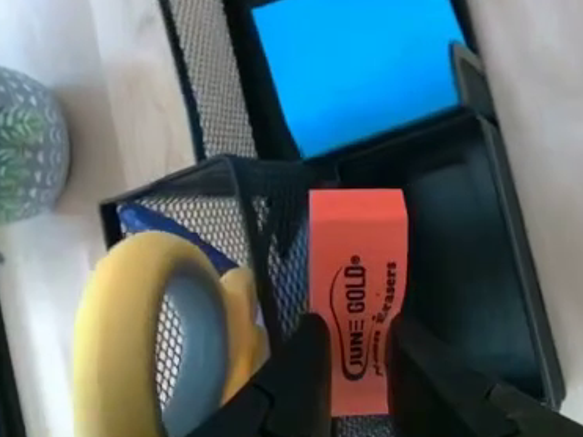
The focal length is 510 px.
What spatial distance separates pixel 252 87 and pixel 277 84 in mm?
18

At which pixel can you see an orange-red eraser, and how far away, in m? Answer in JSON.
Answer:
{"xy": [357, 296], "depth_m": 0.102}

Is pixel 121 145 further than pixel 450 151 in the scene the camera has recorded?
Yes

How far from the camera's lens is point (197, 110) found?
0.652ft

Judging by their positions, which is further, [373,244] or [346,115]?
[346,115]

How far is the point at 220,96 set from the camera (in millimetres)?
217

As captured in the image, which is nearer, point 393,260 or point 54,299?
point 393,260

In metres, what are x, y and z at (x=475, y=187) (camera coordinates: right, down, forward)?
(0.071, -0.012, 0.194)

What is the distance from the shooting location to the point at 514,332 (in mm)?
187

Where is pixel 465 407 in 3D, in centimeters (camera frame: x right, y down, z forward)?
(2.2, 2.4, 6.4)

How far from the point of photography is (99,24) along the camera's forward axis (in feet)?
0.994

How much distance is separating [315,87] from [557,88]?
91mm

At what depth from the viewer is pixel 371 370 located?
105 mm

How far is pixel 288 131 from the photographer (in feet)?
0.747

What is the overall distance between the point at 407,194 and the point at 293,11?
0.300 ft

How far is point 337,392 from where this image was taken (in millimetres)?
105

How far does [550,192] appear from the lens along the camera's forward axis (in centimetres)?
18.1

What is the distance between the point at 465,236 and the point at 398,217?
108 mm
